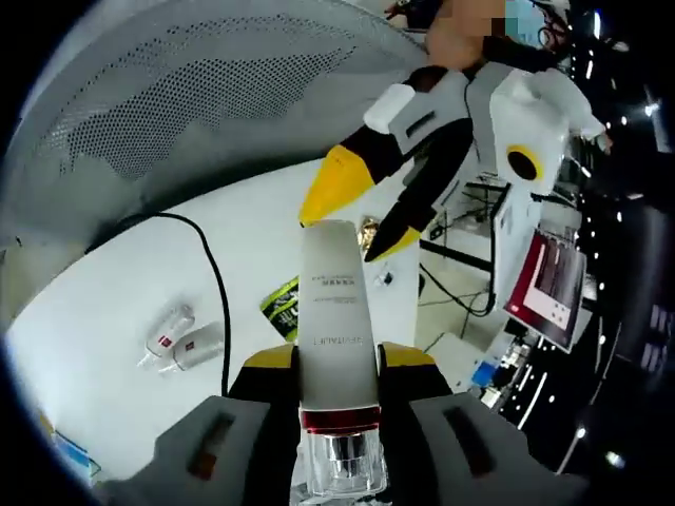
I'd like to know the distance between the spot at (x=301, y=148) and the spot at (x=259, y=197).
A: 6.3 in B: 3.5 in
B

From where this photo was taken, how far away is the spot at (x=259, y=197)?
A: 14.3 in B: 4.7 in C: 6.9 in D: 9.9 in
D

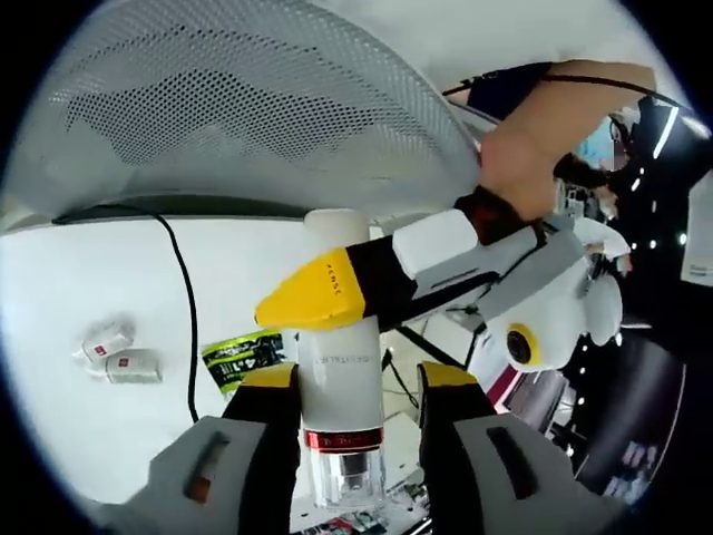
I'd like to know the distance between the spot at (x=519, y=383) and the spot at (x=281, y=69).
A: 15.7 in B: 28.3 in
B

From where this photo was taken, how far away is the spot at (x=251, y=212)?
A: 15.2 in B: 10.2 in
B

